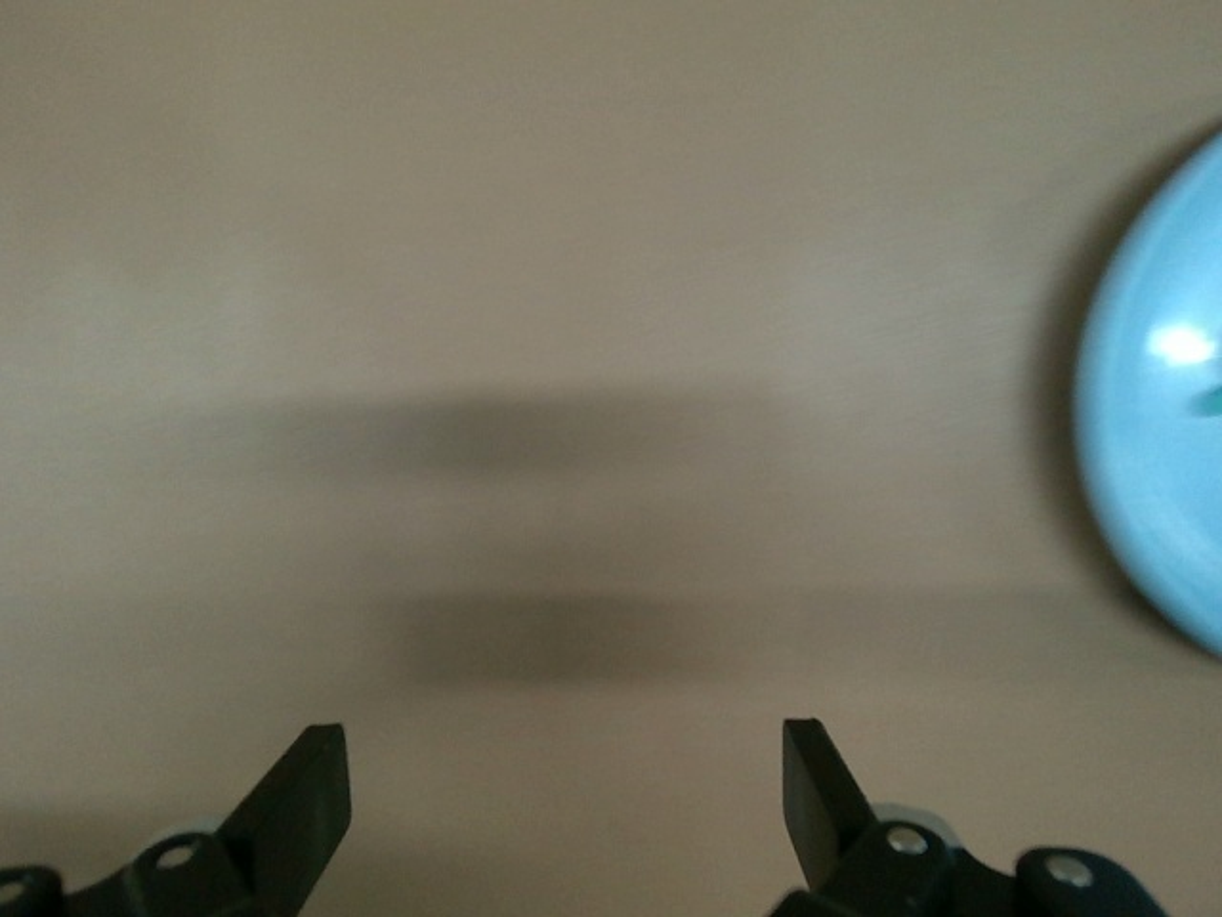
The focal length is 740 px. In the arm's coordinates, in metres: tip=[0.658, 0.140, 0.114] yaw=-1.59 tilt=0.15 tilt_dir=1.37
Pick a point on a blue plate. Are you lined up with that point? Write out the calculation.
Blue plate: pixel (1152, 344)
Spot straight below the gripper: (628, 591)
Gap right in the picture: about 0.174 m
Gap up in the picture: about 0.088 m
Picture right, in the arm's axes = (cos(yaw), sin(yaw)) = (cos(-1.59), sin(-1.59)) = (-0.019, -1.000)
Picture up, in the arm's axes = (-sin(yaw), cos(yaw)) = (1.000, -0.019)
Move = gap right * picture right + gap up * picture up = 0.174 * (-0.019, -1.000) + 0.088 * (1.000, -0.019) = (0.085, -0.176) m
New position = tip + move = (0.658, 0.140) + (0.085, -0.176) = (0.743, -0.036) m
Length of the move = sqrt(0.085^2 + (-0.176)^2) = 0.195 m
Lined up (within 0.02 m)? 0.195 >= 0.02, so no
